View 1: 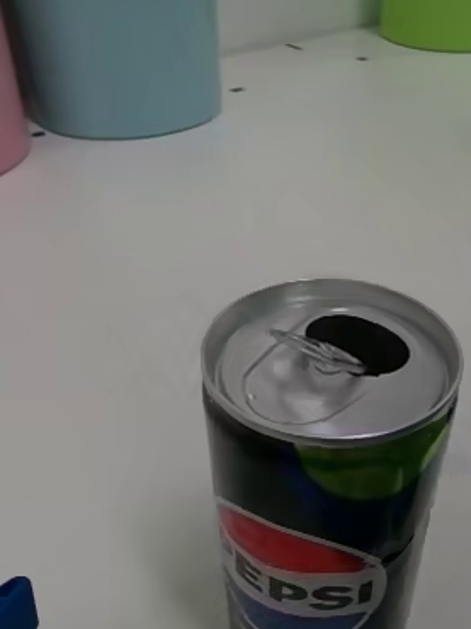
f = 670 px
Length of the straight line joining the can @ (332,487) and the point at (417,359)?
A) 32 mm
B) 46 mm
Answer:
A)
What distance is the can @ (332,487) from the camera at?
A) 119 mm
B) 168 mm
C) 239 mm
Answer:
A)
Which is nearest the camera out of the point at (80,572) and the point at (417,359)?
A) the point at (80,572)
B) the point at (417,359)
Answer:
B)
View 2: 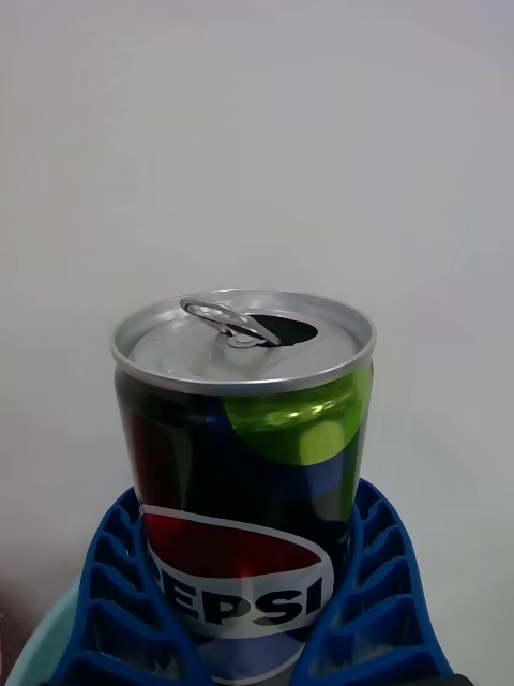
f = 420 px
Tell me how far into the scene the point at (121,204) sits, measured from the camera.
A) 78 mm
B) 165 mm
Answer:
B)
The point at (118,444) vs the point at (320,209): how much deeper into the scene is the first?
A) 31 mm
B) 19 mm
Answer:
A)
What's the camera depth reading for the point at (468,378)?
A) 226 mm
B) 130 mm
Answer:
A)
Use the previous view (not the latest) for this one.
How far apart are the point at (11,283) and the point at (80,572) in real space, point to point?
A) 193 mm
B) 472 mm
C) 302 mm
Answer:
A)
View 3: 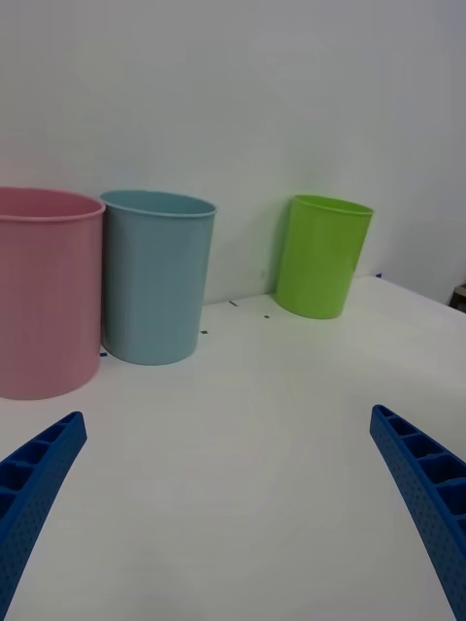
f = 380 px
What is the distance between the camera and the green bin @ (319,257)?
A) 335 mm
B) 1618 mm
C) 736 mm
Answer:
C)
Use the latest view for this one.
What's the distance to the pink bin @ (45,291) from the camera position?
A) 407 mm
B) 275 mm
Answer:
A)
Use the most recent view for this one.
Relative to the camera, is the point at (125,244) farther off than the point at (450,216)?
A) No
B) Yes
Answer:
A)
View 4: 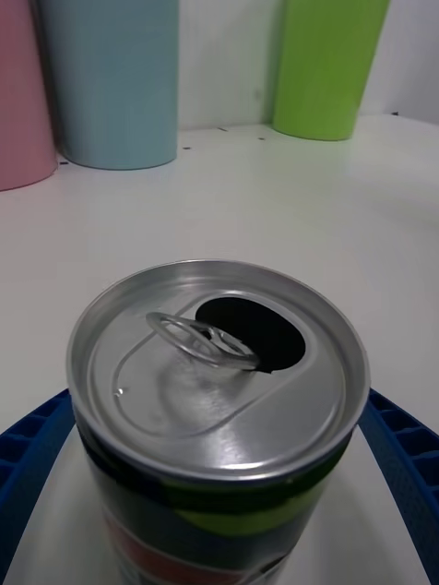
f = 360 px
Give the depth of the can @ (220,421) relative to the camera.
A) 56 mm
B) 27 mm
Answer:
A)
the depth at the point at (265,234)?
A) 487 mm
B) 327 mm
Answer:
B)
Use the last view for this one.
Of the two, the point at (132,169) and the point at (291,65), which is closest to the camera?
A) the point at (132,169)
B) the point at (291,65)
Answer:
A)
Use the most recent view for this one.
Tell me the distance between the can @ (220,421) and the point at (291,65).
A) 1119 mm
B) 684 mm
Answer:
B)
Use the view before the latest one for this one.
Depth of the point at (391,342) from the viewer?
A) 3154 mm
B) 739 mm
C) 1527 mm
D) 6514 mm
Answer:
B)
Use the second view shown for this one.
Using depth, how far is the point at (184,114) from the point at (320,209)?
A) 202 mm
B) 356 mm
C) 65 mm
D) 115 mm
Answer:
C)
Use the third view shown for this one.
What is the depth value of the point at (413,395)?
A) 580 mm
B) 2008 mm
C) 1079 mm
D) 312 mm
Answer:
A)
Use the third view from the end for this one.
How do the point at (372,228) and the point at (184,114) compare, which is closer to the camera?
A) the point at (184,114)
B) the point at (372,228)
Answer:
A)
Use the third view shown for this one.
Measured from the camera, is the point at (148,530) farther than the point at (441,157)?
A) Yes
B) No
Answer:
B)
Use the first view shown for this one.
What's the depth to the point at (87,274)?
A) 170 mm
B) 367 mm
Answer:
B)
